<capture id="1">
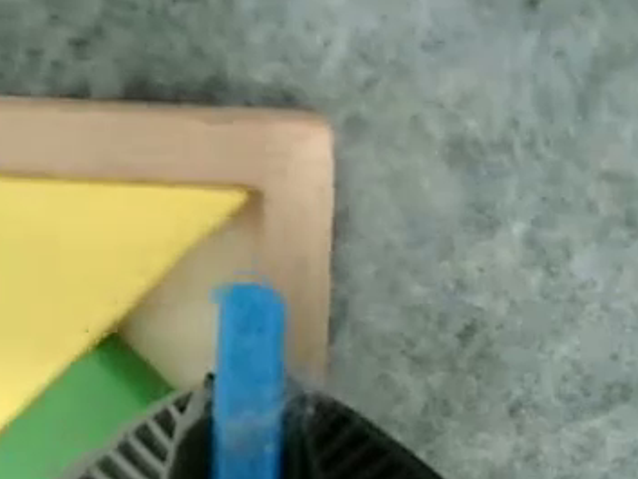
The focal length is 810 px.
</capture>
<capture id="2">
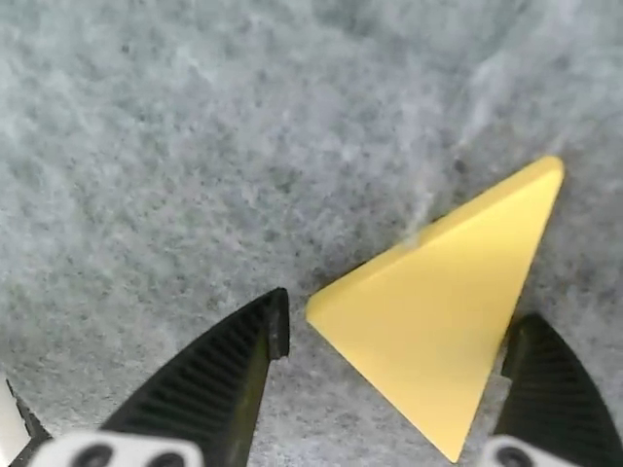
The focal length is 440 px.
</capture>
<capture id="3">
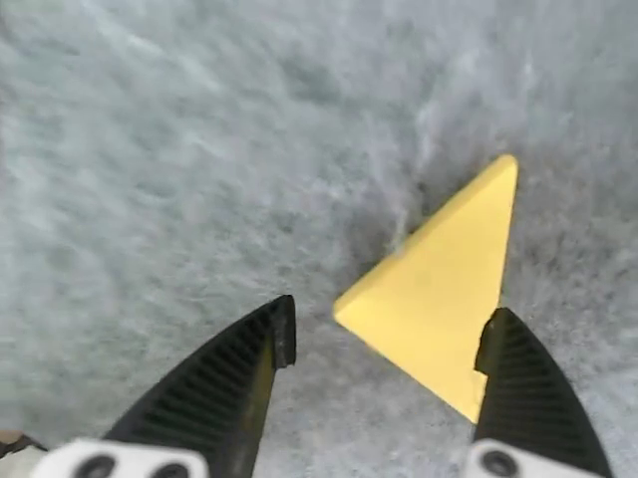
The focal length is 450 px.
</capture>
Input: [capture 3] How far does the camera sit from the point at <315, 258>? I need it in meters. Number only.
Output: 0.144
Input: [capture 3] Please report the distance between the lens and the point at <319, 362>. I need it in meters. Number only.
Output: 0.164
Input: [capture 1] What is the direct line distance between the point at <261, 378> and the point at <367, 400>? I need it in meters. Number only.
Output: 0.037
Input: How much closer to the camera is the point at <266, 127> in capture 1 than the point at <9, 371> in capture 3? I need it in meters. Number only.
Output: 0.054
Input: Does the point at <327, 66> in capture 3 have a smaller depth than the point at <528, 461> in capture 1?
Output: Yes
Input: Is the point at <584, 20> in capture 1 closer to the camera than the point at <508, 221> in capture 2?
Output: No
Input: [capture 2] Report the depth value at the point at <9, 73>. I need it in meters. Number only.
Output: 0.112
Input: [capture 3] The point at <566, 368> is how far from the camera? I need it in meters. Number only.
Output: 0.158
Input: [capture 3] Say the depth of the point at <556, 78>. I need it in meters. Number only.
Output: 0.115
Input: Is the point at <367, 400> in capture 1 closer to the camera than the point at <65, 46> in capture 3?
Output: No
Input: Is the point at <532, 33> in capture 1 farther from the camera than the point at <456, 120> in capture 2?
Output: Yes
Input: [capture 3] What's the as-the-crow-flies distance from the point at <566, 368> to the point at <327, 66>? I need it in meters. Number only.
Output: 0.130
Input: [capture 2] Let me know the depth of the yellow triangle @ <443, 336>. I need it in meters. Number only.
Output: 0.112
